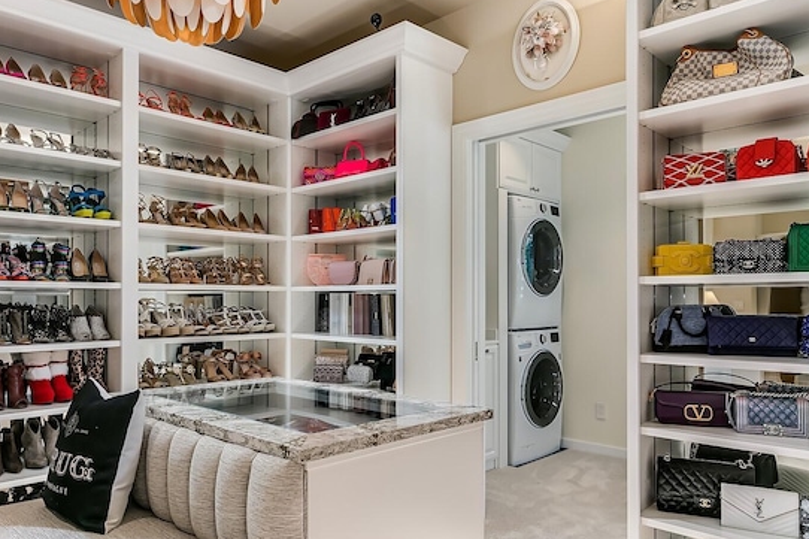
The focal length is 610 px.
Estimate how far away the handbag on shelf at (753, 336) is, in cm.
215.0
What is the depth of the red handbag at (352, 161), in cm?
365.8
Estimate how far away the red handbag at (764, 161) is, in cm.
210.6
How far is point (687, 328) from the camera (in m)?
2.285
